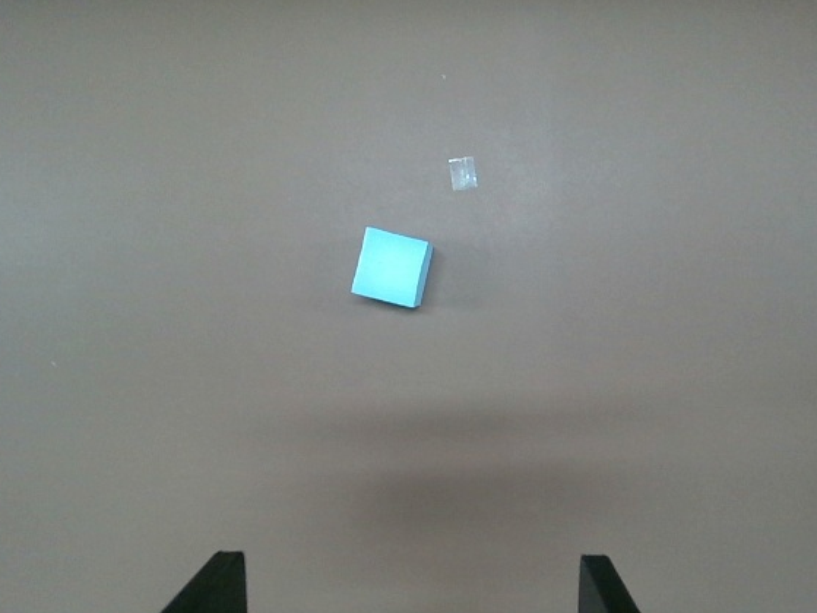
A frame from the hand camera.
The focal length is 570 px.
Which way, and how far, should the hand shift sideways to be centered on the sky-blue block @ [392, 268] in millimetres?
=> For the sky-blue block @ [392, 268]: 43 millimeters left.
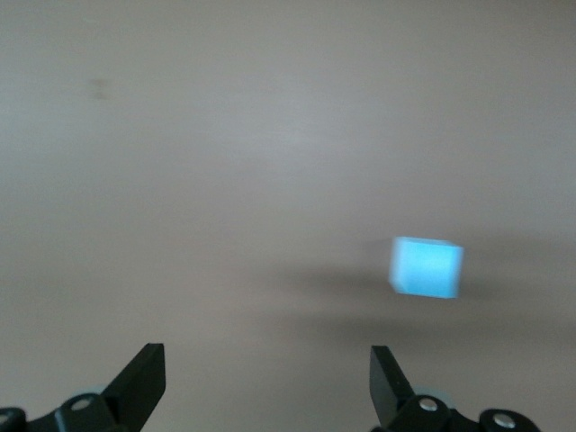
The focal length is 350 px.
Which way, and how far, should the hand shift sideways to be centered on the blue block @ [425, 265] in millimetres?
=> For the blue block @ [425, 265]: 160 millimeters right.
